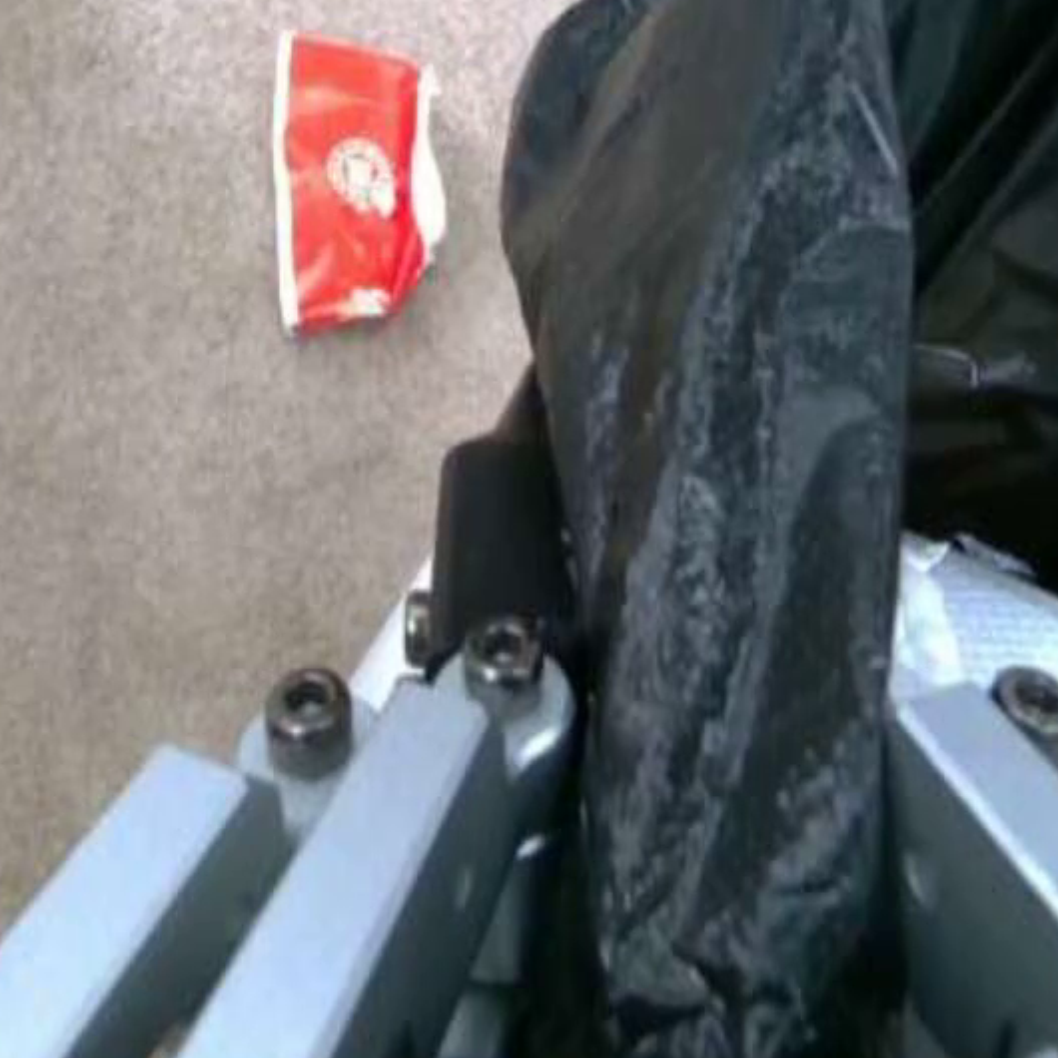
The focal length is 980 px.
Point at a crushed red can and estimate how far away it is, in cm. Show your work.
Pixel: (356, 176)
Edges: (276, 183), (438, 177)
Size in the image = sqrt((438 - 276)^2 + (183 - 177)^2) = 162 px
True size: about 9.3 cm
Depth = focal length * true size / size in the image = 980 * 9.3 / 162 = 56.3 cm
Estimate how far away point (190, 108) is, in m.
0.569
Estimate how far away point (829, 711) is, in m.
0.078
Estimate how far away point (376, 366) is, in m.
0.558
